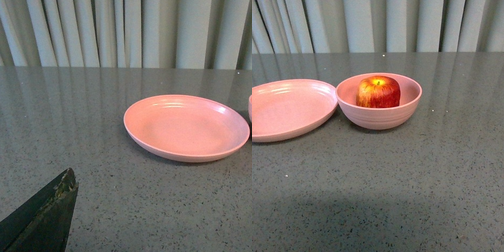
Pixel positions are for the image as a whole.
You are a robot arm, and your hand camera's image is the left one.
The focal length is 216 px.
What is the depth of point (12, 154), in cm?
30.1
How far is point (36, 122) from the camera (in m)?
0.383
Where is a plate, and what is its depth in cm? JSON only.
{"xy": [186, 125], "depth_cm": 36.7}
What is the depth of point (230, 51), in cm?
68.4
